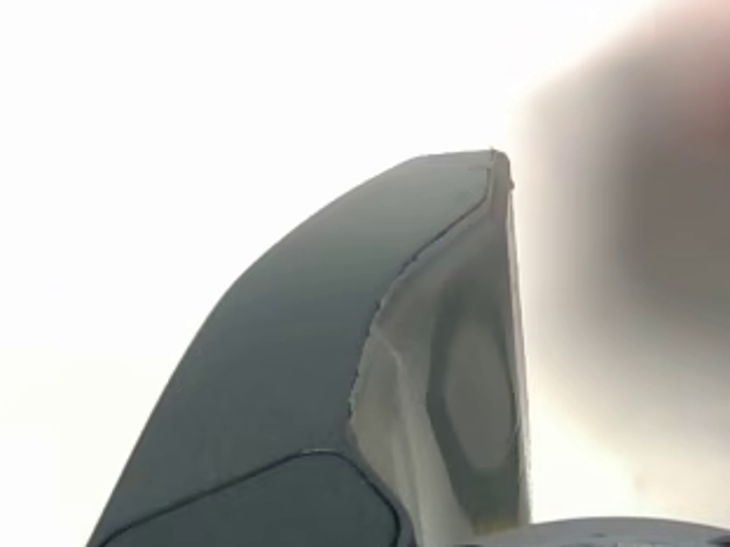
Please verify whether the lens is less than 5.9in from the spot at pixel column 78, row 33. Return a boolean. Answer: false
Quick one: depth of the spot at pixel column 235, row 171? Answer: 231mm
